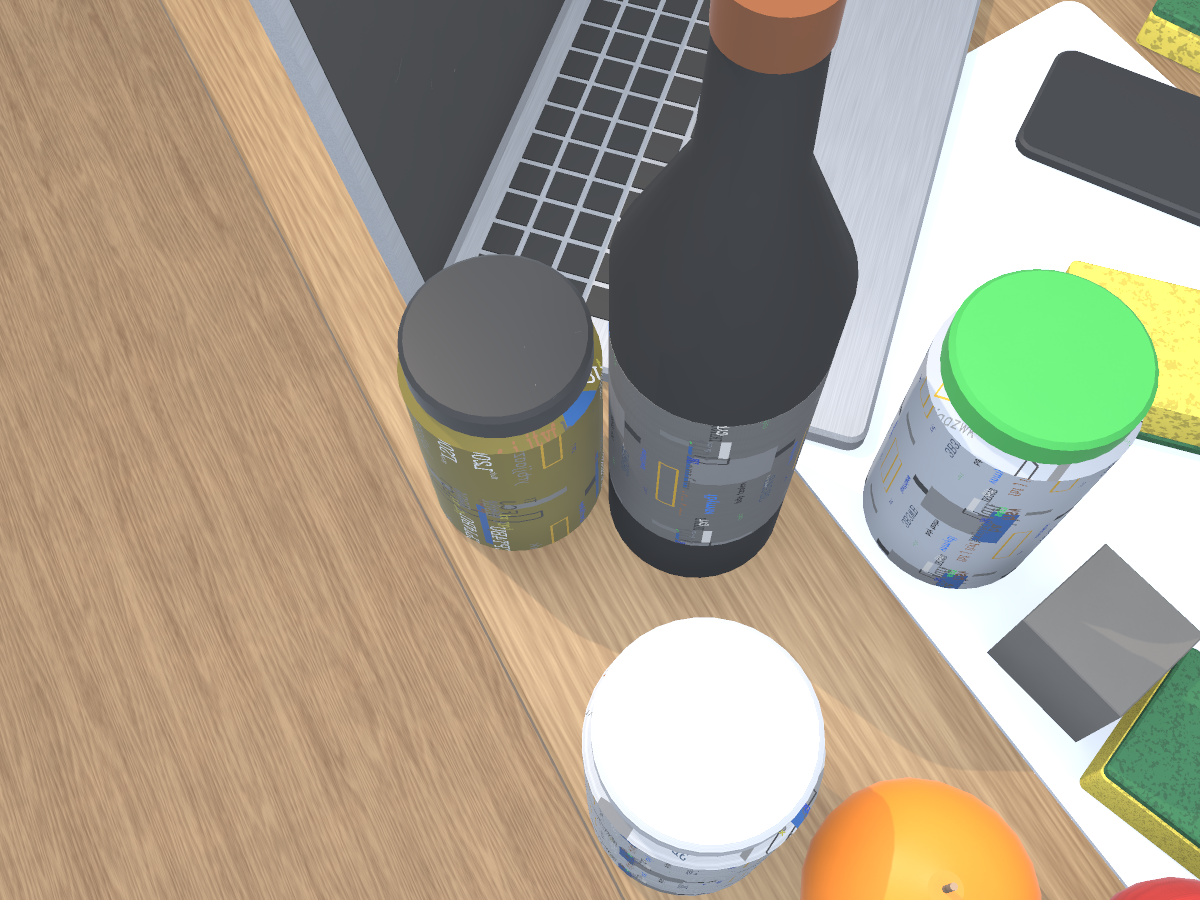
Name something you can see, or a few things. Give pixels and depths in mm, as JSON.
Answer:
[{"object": "bottle", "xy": [728, 299], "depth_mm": 331}]

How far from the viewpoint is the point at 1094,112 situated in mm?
608

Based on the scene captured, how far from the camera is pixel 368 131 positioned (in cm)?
46.6

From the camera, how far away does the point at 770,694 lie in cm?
36.9

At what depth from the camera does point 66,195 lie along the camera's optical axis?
1.409 m

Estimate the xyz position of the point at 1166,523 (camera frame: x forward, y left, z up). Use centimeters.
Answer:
(52.3, -24.8, -3.2)

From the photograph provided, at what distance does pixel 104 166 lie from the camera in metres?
1.426

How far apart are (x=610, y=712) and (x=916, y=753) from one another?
0.582ft

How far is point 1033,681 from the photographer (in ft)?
1.575

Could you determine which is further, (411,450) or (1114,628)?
(411,450)

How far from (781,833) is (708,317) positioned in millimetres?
161

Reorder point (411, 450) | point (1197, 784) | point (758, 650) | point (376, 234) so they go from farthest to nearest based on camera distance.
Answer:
1. point (411, 450)
2. point (376, 234)
3. point (1197, 784)
4. point (758, 650)

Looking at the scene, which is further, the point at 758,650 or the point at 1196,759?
the point at 1196,759

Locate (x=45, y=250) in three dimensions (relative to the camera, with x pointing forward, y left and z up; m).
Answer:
(1.376, 0.640, 0.230)

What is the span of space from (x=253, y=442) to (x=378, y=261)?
739mm

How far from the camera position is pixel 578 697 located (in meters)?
0.495

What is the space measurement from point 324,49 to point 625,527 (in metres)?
0.222

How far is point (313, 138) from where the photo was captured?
618 mm
